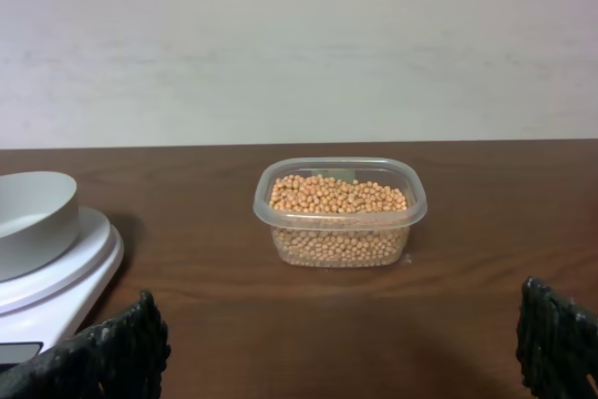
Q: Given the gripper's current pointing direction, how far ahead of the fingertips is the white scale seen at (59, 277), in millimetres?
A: Approximately 165 millimetres.
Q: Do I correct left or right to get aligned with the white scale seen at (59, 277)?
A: Left.
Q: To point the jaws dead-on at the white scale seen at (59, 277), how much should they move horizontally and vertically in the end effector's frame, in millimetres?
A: 225 millimetres left, 110 millimetres down.
